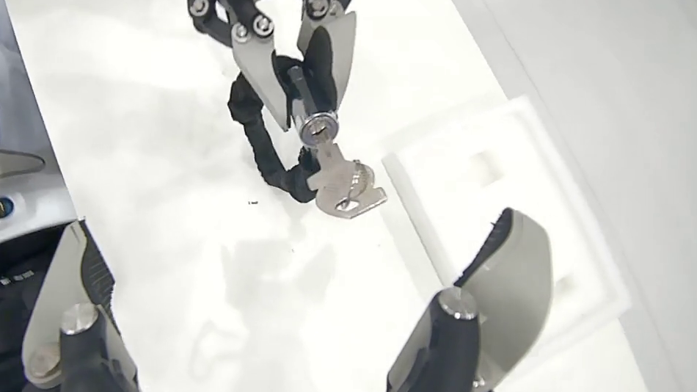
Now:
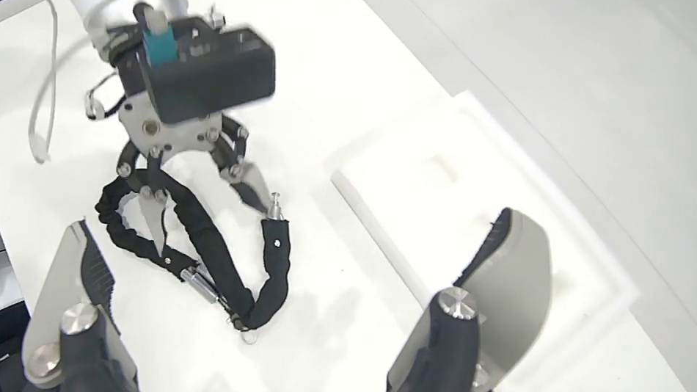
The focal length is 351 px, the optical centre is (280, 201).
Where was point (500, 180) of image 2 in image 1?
[532, 183]
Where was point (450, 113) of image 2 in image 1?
[504, 114]
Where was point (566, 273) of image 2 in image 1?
[573, 275]
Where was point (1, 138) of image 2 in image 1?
[59, 68]
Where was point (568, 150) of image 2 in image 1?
[580, 149]
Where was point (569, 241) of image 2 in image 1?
[583, 250]
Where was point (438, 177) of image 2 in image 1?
[481, 173]
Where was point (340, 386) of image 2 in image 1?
[364, 343]
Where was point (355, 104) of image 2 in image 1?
[413, 87]
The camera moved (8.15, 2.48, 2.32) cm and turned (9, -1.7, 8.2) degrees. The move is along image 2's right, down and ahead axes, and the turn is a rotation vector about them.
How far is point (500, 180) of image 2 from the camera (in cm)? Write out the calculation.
Same point in image 1: (532, 183)
Lens distortion: too large to triangulate
Depth by eye ~ 40.9 cm
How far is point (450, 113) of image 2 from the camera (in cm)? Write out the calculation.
Same point in image 1: (504, 114)
Lens distortion: too large to triangulate
Depth by eye ~ 43.5 cm
